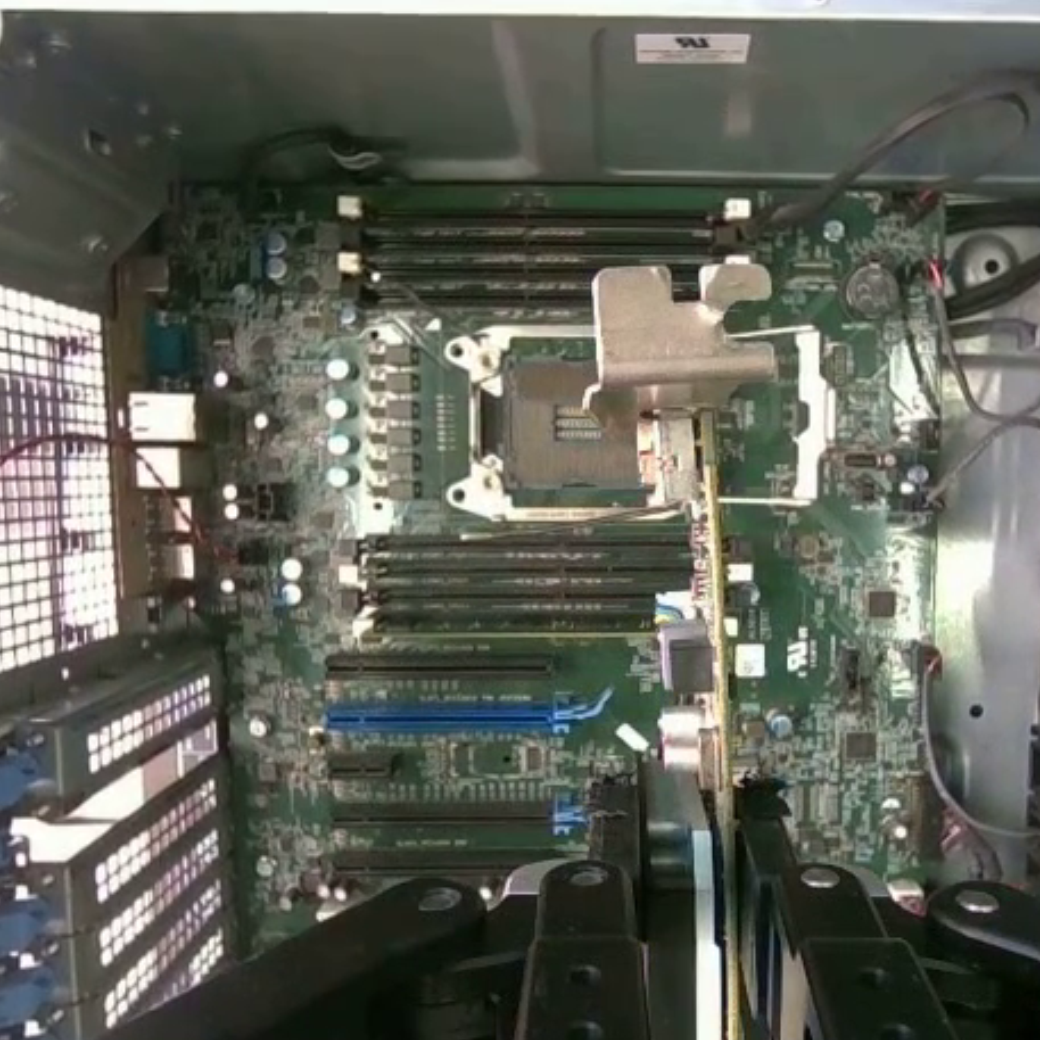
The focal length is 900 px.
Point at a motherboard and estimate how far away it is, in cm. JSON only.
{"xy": [513, 576], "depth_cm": 35.2}
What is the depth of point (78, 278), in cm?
28.5
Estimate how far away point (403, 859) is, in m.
0.36
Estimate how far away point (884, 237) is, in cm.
34.6
